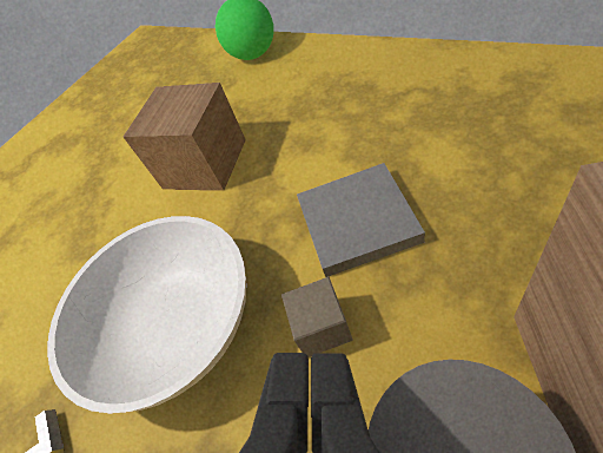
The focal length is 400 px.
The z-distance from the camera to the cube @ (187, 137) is 20 centimetres.
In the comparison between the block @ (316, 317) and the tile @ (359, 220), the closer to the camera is the block.
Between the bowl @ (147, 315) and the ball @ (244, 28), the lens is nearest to the bowl.
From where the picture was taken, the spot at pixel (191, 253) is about 20 centimetres away.
